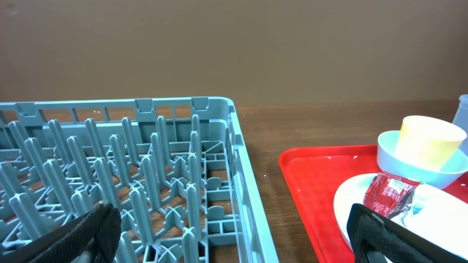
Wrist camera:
How far to go forward till I'm level with the plate at column 437, row 223? Answer in a sentence.
The gripper's remaining advance to be level with the plate at column 437, row 223 is 147mm.

In image terms, is the cup at column 431, row 138 left of the end effector?
No.

the bowl at column 437, row 178 less than 300mm from the end effector fingertips
No.

Determine the lateral and vertical displacement of the end effector required to align it with the plate at column 437, row 223 in the gripper's frame. Answer in a sentence.
To face the plate at column 437, row 223 head-on, the hand should translate 259mm right and 164mm down.

How much further along its pointing direction must the tool tip go to reach the level of the cup at column 431, row 138? Answer in a sentence.
Looking down the gripper's axis, the fingertips are behind the cup at column 431, row 138 by 217mm.

